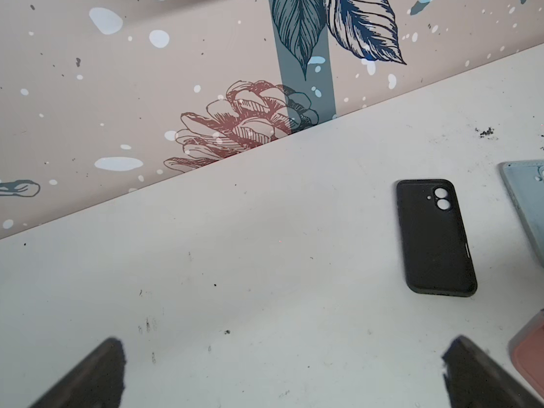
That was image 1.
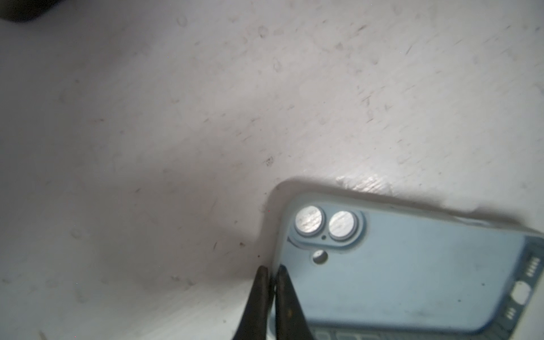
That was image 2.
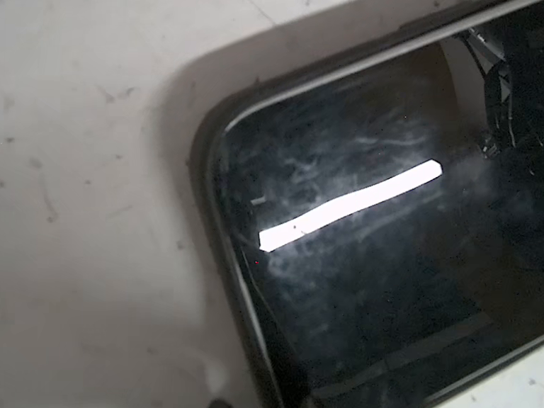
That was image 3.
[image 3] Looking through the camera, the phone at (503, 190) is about 10.2 cm away.
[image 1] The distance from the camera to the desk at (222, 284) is 42.6 cm.
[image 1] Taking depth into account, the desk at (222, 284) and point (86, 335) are 16.9 cm apart.
